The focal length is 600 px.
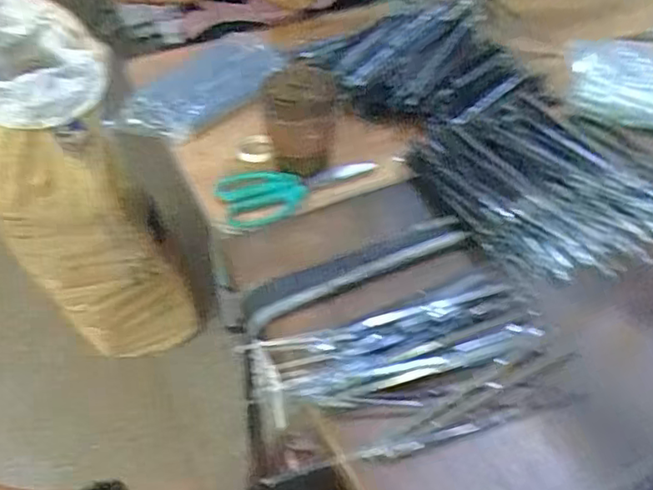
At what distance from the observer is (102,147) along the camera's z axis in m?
0.913

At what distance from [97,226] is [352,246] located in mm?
573

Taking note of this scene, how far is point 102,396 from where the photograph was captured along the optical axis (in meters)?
1.232

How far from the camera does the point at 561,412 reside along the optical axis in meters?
0.472

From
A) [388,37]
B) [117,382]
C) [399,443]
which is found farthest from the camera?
[117,382]

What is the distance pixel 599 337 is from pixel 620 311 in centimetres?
4.1

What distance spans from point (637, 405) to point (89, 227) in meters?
0.845

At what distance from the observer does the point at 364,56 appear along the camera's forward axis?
826mm

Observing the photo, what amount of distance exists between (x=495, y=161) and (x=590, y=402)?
258 mm

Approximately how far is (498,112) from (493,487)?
1.575 feet

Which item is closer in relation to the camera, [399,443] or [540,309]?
[399,443]

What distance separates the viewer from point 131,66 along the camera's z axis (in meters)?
0.897

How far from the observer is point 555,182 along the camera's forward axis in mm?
614

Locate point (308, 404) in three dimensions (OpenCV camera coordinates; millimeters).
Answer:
(-14, 126, 478)

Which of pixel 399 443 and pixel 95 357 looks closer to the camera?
pixel 399 443

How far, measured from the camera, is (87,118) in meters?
0.872

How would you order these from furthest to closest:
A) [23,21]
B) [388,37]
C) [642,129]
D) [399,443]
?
[23,21]
[388,37]
[642,129]
[399,443]

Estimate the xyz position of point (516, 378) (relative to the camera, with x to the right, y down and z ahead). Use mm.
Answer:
(153, 108, 488)

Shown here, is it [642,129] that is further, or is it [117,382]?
[117,382]

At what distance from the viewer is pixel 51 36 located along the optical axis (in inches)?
41.63

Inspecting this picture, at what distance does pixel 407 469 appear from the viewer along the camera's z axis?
1.439 ft

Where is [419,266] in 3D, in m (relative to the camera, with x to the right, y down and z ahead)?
(0.090, 0.020, 0.585)

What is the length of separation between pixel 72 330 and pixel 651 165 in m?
1.130
